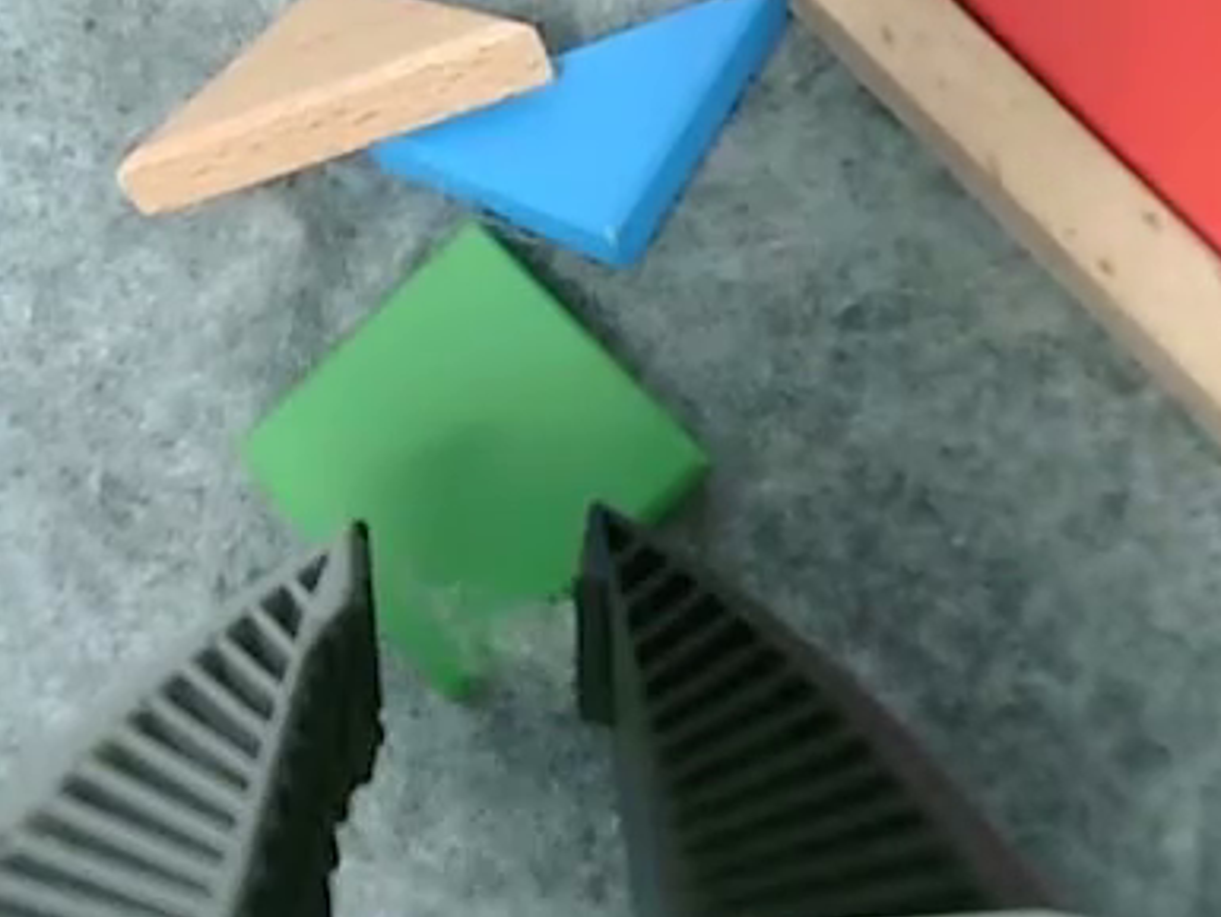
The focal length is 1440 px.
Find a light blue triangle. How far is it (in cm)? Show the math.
Location: (600, 131)
Edge pixels: (566, 51), (656, 234)
Span in the image = √((656 − 566)² + (234 − 51)²) = 204 px
Physical span ≈ 2.0 cm
Depth = focal length × physical span ÷ span in the image = 1440 × 2.0 ÷ 204 = 14.1 cm
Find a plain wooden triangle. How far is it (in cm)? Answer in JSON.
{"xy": [337, 87], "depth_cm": 13.6}
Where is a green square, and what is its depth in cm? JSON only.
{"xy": [474, 442], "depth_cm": 13.4}
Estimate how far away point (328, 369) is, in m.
0.138
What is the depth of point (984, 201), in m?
0.134
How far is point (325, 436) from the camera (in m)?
0.138
